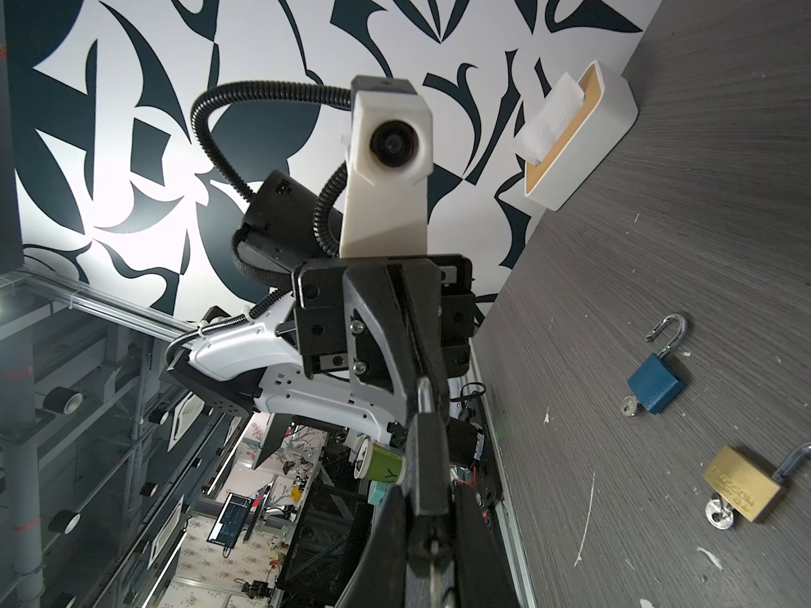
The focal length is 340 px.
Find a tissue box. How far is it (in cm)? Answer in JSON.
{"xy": [601, 123], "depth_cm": 46.8}
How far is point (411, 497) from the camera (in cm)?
8.2
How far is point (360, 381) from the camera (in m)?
0.162
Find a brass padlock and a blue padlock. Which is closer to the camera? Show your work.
Brass padlock: at (743, 486), depth ~ 20.9 cm
Blue padlock: at (656, 387), depth ~ 28.3 cm
Comparison: 20.9 < 28.3
Answer: brass padlock
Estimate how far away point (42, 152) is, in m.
0.622
